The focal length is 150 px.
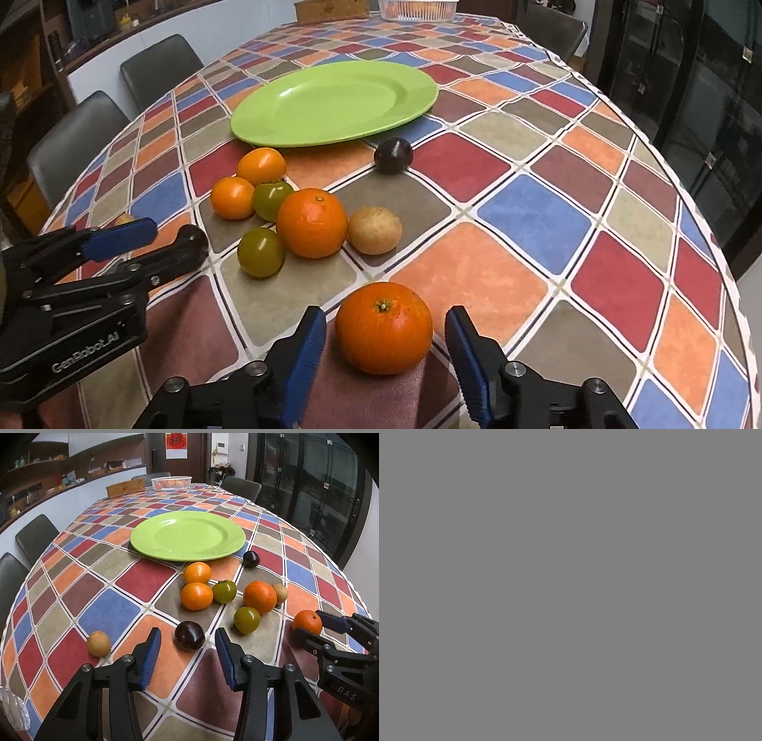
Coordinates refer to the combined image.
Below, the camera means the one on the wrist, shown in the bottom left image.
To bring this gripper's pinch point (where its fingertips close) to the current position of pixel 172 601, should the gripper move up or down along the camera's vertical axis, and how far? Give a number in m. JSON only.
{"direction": "up", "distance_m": 0.026}

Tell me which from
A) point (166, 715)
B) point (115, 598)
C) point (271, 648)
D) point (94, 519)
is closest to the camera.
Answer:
point (166, 715)

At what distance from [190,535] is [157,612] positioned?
0.179m

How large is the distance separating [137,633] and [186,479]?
902 mm

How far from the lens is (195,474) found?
5.887 ft

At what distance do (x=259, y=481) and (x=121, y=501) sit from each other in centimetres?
175.4

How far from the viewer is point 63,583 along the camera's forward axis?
195mm

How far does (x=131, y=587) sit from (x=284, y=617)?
203mm

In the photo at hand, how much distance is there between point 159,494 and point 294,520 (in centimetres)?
129.1

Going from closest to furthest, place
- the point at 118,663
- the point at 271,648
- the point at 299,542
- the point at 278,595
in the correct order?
1. the point at 118,663
2. the point at 271,648
3. the point at 278,595
4. the point at 299,542

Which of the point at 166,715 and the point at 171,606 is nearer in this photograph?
the point at 166,715

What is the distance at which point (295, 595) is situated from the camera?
6.96 inches

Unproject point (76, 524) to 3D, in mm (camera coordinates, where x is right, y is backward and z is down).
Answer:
(-471, -431, -296)

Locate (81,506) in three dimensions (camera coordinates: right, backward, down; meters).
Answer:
(-1.323, -1.213, -1.087)

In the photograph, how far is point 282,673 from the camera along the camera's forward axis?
0.063 m

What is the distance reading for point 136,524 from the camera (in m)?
0.330

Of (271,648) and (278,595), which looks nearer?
(271,648)

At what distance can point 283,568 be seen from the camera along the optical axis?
0.716 ft

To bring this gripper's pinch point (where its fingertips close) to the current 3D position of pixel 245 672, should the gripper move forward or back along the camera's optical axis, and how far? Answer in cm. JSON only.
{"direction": "back", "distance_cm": 6.2}

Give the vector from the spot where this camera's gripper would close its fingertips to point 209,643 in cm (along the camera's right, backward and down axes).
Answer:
(2.2, -0.6, 1.4)

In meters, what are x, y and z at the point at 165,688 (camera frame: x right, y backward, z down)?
(-0.020, -0.108, 0.083)

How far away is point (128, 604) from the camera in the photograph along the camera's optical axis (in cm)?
16.7

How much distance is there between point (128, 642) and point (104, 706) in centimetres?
7.4

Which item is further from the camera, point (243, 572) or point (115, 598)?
point (243, 572)

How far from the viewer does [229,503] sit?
482 mm

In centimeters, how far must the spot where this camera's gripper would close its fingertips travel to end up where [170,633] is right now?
2.3

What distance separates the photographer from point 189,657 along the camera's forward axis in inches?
5.03
